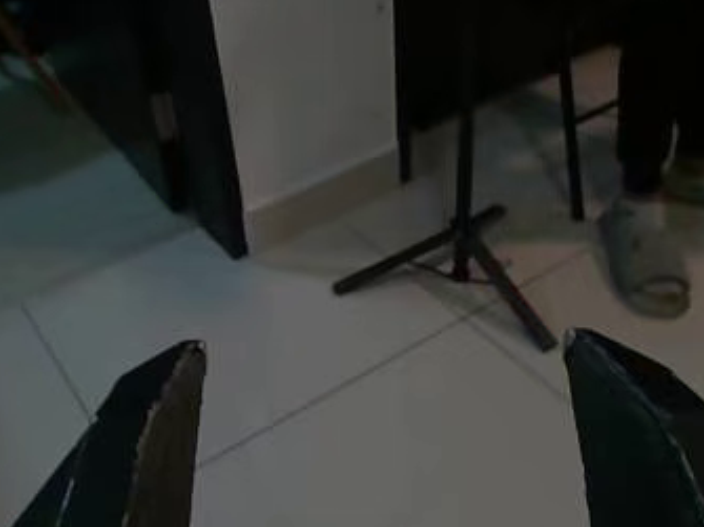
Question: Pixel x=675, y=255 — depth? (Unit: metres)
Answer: approximately 1.315 metres

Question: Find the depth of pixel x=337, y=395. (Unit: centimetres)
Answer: approximately 119.5 centimetres

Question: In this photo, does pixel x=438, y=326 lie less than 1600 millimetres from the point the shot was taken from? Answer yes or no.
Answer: yes

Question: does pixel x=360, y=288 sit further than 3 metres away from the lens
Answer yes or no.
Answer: no

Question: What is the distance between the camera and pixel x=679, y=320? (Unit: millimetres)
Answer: approximately 1286 millimetres

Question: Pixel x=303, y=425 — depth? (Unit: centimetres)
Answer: approximately 115.6 centimetres

